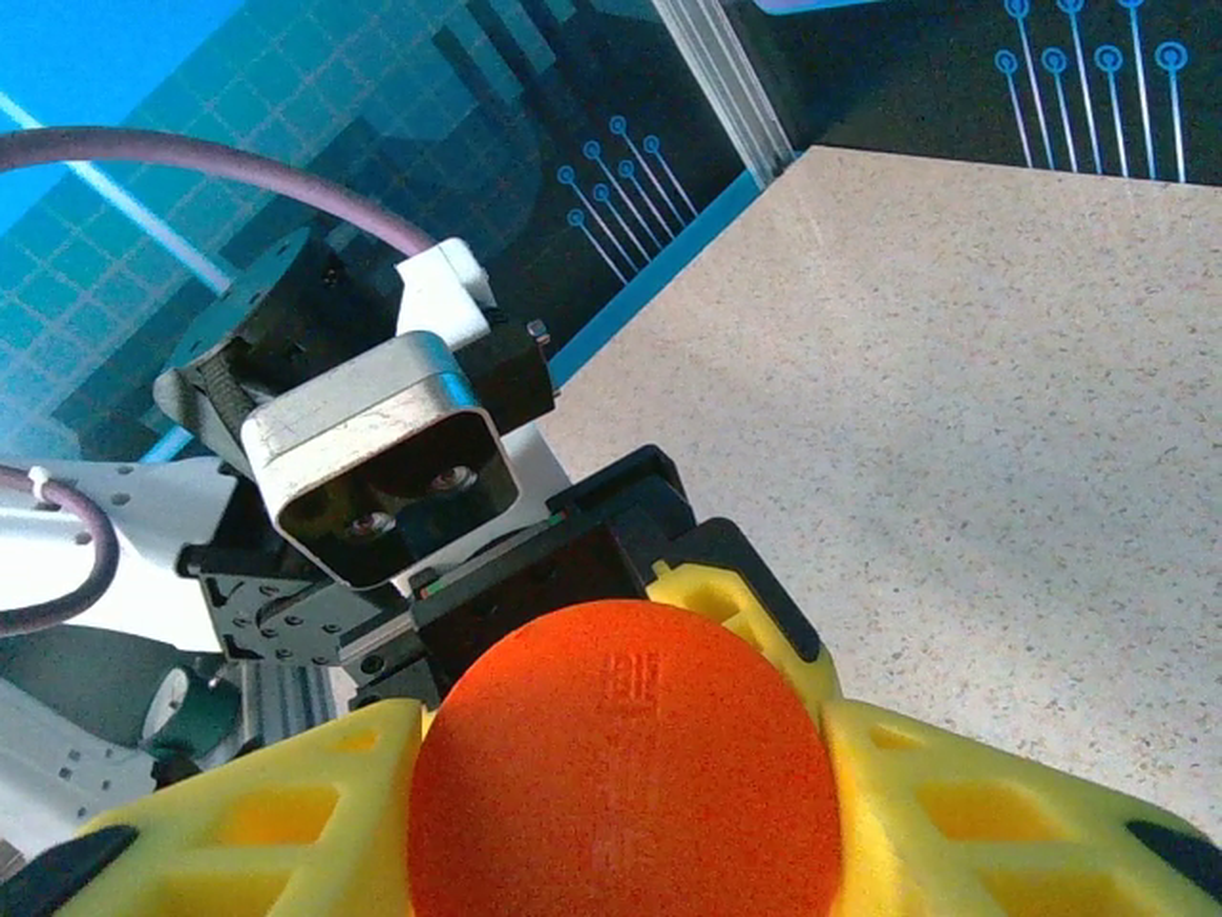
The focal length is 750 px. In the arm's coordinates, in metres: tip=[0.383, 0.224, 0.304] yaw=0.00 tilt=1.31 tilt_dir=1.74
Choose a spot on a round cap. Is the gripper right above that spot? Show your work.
Round cap: pixel (621, 763)
Going straight down, the gripper lands at: (624, 743)
Gap right in the picture: about 0.007 m
Gap up in the picture: about -0.009 m
Picture right, in the arm's axes = (cos(yaw), sin(yaw)) = (cos(0.00), sin(0.00)) = (1.000, 0.000)
Picture up, in the arm's axes = (-sin(yaw), cos(yaw)) = (0.000, 1.000)
Move = gap right * picture right + gap up * picture up = 0.007 * (1.000, 0.000) + (-0.009) * (0.000, 1.000) = (0.007, -0.009) m
New position = tip + move = (0.383, 0.224) + (0.007, -0.009) = (0.390, 0.215) m
Length of the move = sqrt(0.007^2 + (-0.009)^2) = 0.011 m
Lined up (within 0.02 m)? 0.011 < 0.02, so yes
